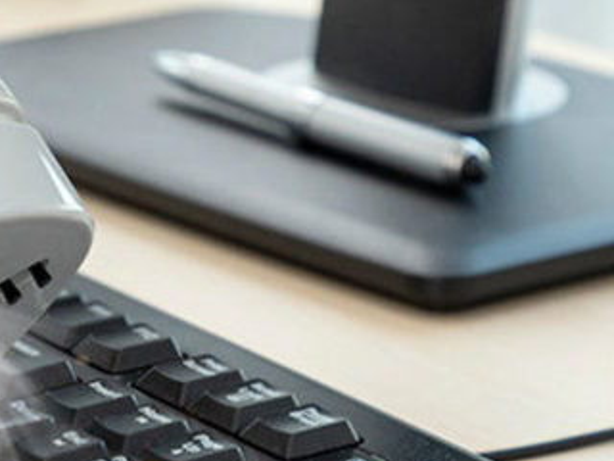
distance from camera to the stylus pen (meters)? Digits only.
1.24

